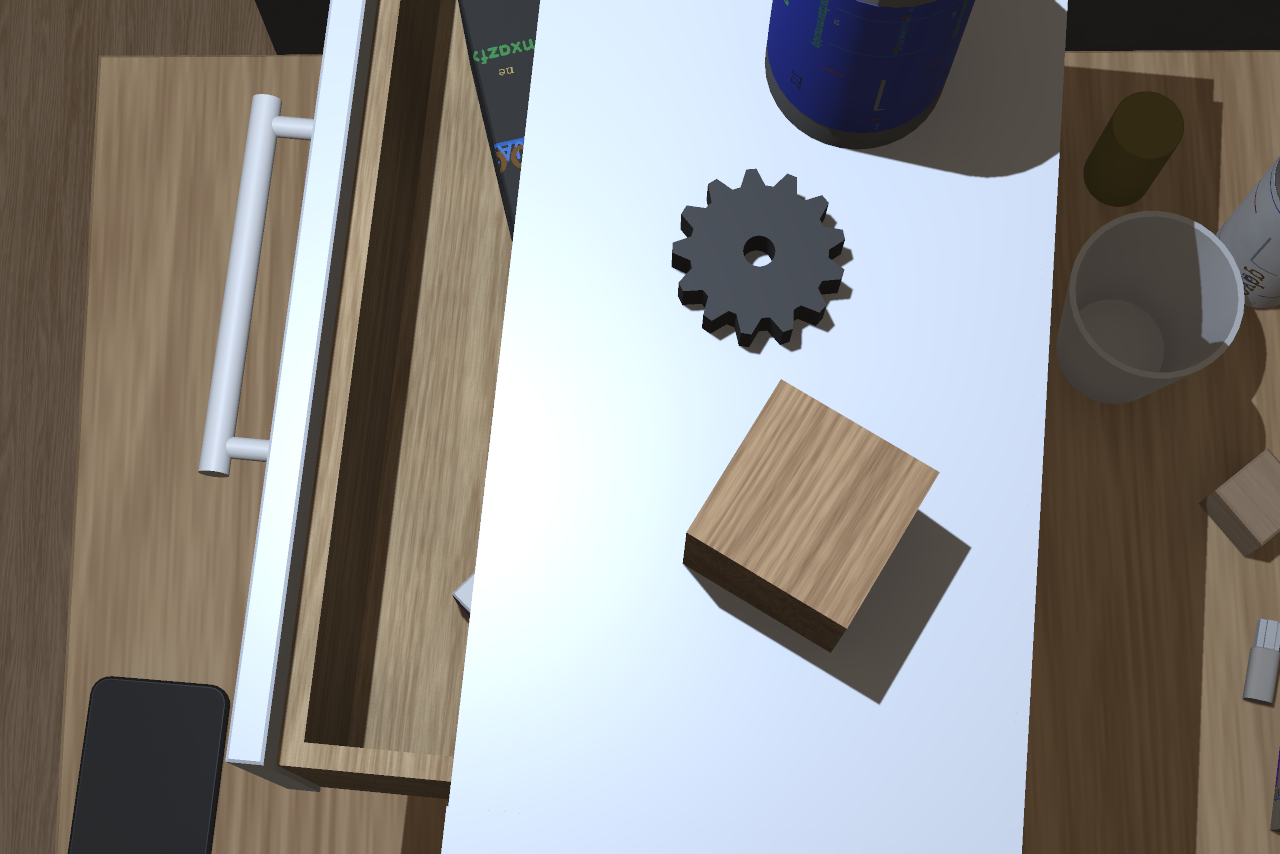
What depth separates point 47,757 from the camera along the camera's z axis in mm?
1940

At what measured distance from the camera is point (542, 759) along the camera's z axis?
662mm

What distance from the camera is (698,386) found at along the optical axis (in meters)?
0.689

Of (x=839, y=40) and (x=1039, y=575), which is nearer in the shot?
(x=839, y=40)

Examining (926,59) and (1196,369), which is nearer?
(926,59)

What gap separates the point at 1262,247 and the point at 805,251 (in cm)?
48.6

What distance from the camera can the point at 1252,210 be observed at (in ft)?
3.565

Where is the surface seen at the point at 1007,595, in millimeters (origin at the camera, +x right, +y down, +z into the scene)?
(114, 52, 673)

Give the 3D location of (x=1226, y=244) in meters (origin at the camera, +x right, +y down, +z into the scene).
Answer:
(0.306, -0.095, 1.135)

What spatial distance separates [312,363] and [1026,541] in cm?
23.6

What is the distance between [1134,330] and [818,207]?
519mm

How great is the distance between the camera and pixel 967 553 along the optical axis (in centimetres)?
67.6

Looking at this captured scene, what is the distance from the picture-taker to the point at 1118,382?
108.7cm

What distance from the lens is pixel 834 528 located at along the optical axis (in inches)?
24.57

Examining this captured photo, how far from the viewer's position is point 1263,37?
1842mm

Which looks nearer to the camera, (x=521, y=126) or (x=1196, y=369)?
(x=521, y=126)

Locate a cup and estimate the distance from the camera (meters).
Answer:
(1147,306), 1.158 meters

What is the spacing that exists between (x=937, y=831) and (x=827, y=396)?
139 mm

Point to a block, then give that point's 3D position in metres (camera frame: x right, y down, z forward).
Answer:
(1248, 504), at (0.310, 0.039, 1.107)
